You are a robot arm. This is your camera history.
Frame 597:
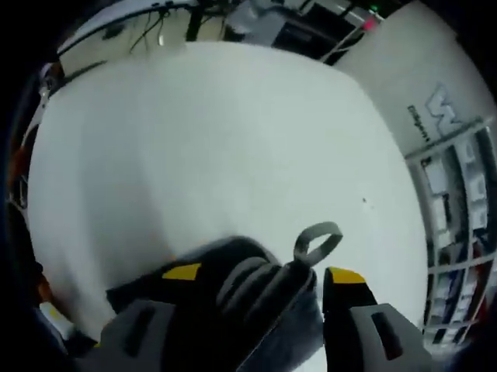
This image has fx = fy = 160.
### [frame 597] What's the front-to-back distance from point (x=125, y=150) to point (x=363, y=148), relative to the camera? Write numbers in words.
Twenty-one centimetres.

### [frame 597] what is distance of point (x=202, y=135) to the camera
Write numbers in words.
Nineteen centimetres.

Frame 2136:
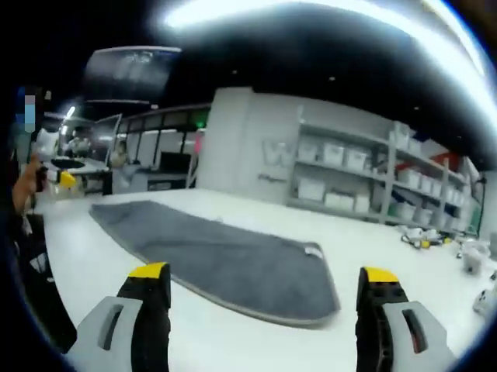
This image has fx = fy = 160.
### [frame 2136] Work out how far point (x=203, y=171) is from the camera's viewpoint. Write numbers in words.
Two hundred eighty-eight centimetres.

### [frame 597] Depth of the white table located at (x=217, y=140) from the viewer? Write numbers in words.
Nineteen centimetres.

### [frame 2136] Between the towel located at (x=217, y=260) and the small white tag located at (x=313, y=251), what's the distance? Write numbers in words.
Twenty-six centimetres.

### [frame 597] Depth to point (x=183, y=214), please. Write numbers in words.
Sixteen centimetres.

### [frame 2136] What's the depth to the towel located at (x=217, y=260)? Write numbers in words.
Thirty-one centimetres.

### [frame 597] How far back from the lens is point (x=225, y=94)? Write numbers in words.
Twenty-two centimetres.

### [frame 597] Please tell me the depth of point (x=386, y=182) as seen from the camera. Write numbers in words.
Thirty-seven centimetres.

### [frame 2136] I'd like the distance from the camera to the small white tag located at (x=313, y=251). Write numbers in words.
Forty-three centimetres.

